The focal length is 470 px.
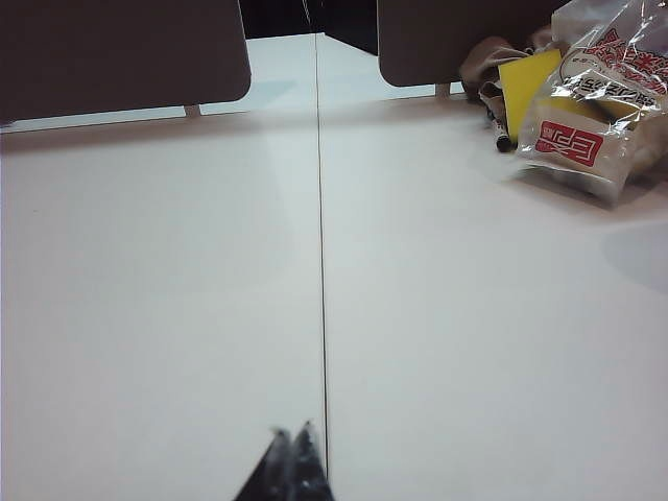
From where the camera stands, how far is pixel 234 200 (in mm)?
497

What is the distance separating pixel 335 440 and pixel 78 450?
0.14 metres

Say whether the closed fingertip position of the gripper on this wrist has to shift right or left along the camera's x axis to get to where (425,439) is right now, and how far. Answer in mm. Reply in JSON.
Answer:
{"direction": "right", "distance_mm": 53}

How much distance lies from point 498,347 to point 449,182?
0.799 ft

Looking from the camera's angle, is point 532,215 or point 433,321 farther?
point 532,215

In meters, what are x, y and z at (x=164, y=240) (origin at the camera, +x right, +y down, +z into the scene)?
(-0.161, -0.008, 0.437)

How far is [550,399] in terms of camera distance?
0.855 feet

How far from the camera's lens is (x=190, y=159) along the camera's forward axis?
611 mm

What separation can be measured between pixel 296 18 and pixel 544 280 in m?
2.60

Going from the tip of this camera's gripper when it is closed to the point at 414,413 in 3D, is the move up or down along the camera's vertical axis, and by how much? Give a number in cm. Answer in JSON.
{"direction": "down", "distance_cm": 5.3}

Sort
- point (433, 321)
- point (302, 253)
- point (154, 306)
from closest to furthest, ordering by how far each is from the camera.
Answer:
point (433, 321)
point (154, 306)
point (302, 253)

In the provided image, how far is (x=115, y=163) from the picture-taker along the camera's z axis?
61.5 cm

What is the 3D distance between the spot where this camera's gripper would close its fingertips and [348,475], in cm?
15.4

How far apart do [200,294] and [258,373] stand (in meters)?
0.10

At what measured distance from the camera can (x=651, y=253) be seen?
0.37 meters

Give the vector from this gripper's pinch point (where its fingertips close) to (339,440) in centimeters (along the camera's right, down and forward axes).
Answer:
(0.9, 6.3, 15.2)

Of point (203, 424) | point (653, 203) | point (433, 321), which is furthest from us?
point (653, 203)

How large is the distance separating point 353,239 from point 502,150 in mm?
253

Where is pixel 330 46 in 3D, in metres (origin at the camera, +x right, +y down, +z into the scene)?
(-0.024, -0.508, 1.195)

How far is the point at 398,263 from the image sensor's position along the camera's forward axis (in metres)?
0.38

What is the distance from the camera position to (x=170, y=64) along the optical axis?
0.71 metres

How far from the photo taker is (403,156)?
1.862ft

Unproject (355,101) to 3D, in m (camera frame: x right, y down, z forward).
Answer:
(0.025, -0.240, 0.775)

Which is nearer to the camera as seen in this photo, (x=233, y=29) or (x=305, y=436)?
(x=305, y=436)

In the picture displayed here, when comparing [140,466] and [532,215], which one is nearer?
[140,466]

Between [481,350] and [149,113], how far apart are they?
70.3 centimetres

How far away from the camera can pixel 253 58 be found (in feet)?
3.72
